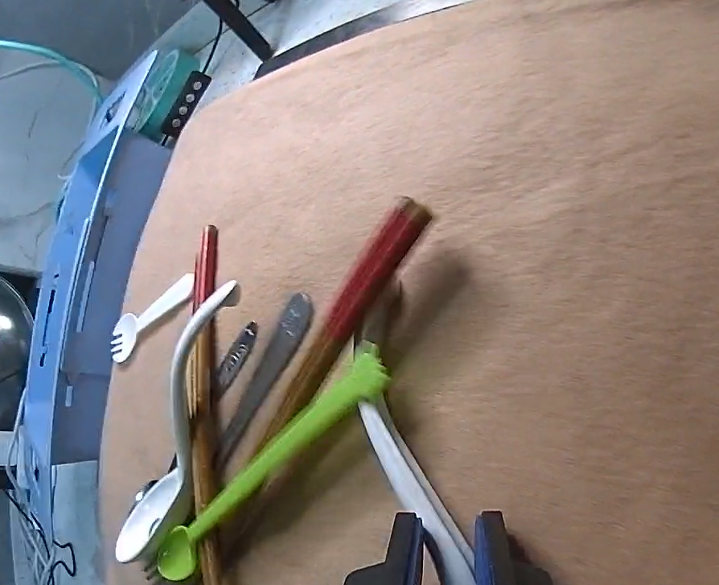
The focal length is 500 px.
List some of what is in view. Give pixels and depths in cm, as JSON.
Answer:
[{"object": "blue rack", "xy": [76, 290], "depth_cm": 31.0}, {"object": "handle", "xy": [445, 562], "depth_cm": 10.9}, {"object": "small white plastic fork", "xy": [147, 319], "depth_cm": 29.4}]

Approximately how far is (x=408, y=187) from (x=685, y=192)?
0.298 feet

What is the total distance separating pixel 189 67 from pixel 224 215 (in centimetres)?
32.2

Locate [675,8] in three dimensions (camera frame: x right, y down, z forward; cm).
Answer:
(8.9, -9.6, 11.3)

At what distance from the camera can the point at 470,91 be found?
16.1 cm

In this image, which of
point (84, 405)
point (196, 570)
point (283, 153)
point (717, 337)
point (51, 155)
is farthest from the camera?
point (51, 155)

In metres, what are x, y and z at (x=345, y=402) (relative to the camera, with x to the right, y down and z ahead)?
(-0.005, 0.034, 0.152)

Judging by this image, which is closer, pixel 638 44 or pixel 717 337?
pixel 717 337

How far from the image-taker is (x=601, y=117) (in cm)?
12.4

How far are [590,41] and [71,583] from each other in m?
0.740

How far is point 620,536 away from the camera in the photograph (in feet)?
0.305

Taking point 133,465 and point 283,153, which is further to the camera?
point 133,465

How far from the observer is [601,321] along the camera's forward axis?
0.365 ft

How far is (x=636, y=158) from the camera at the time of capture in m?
0.114

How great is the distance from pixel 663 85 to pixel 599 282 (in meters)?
0.063

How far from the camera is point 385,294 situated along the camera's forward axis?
0.157m

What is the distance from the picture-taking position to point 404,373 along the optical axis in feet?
0.490

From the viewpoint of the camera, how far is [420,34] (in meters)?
0.188
